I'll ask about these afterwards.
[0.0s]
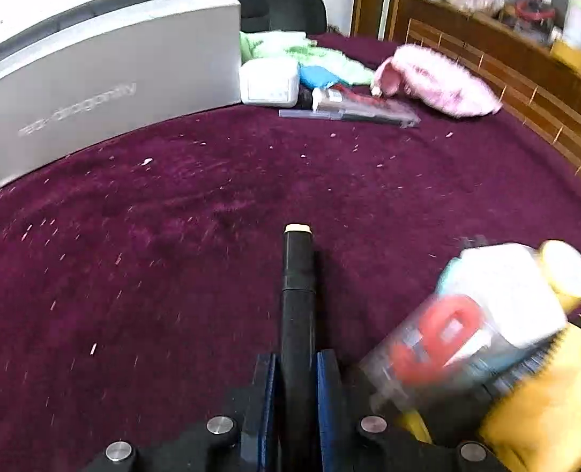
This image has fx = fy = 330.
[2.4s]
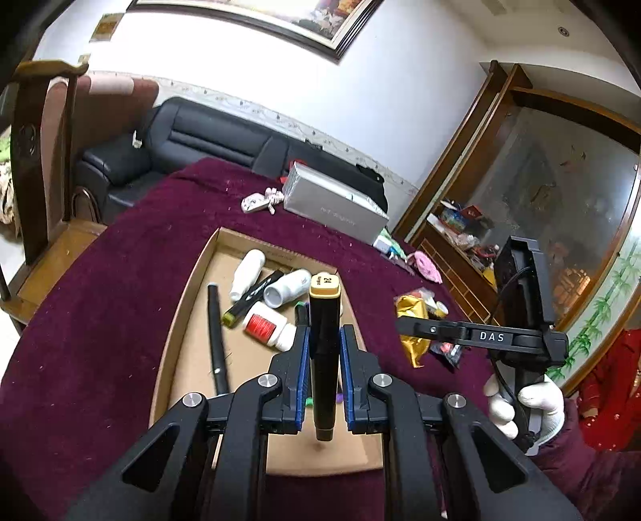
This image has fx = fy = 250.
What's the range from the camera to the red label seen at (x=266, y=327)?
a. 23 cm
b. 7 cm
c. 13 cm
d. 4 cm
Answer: a
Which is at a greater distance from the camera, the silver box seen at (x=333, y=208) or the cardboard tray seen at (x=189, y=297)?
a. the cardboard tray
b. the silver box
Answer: b
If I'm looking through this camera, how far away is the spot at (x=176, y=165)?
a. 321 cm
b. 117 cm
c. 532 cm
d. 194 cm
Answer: b
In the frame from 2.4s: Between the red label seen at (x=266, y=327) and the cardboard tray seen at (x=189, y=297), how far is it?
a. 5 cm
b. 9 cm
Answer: b
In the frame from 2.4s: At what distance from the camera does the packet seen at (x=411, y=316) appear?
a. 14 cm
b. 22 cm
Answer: b
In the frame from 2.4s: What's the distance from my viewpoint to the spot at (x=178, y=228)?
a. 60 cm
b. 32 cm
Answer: b
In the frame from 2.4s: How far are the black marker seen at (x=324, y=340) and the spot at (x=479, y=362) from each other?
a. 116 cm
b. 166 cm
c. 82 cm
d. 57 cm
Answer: d
